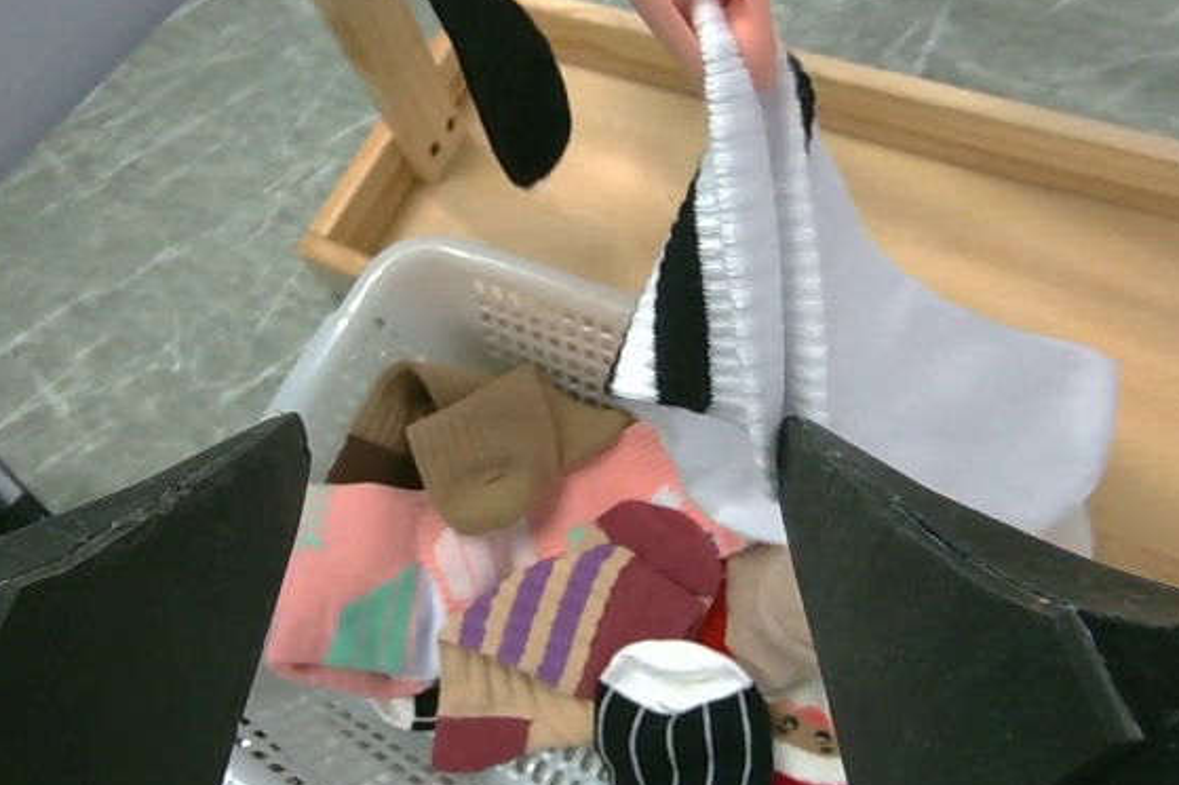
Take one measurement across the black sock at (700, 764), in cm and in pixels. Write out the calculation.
Real size ≈ 7.4 cm
Endpoints: (608, 764), (770, 764)
Size in pixels = 770 − 608 = 162 px
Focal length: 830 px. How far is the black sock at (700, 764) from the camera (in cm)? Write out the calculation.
Depth = focal length × real size ÷ size in pixels = 830 × 7.4 ÷ 162 = 37.9 cm
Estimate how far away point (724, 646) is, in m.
0.389
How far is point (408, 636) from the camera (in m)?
0.404
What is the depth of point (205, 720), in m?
0.110
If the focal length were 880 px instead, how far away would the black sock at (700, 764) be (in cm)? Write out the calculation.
Depth = focal length × real size ÷ size in pixels = 880 × 7.4 ÷ 162 = 40.2 cm
